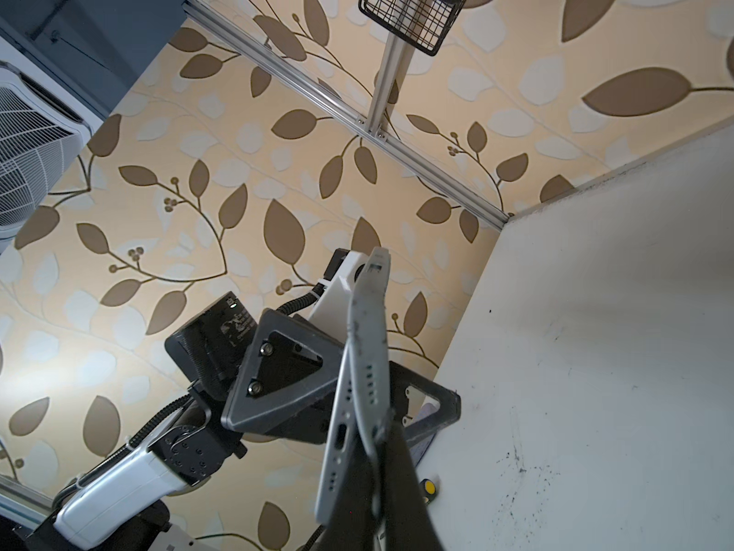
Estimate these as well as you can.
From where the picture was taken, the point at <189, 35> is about 77.4 centimetres away.
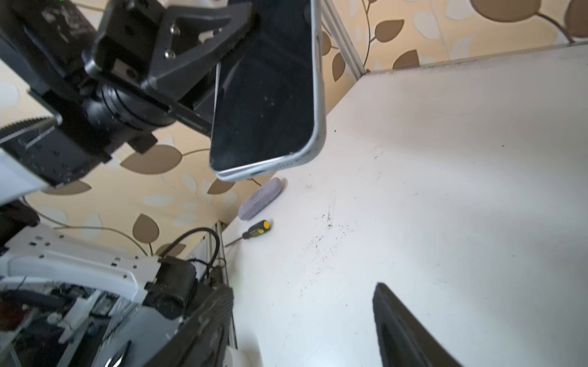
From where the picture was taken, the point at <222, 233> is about 65.9 centimetres away.
